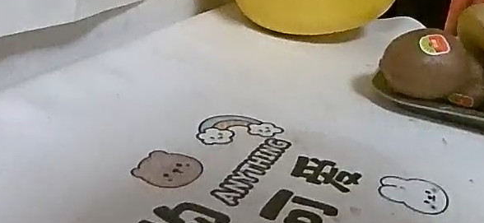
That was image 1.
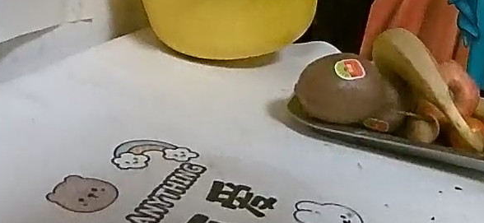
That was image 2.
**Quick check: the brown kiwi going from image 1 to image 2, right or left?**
left

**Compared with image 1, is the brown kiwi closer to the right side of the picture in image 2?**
no

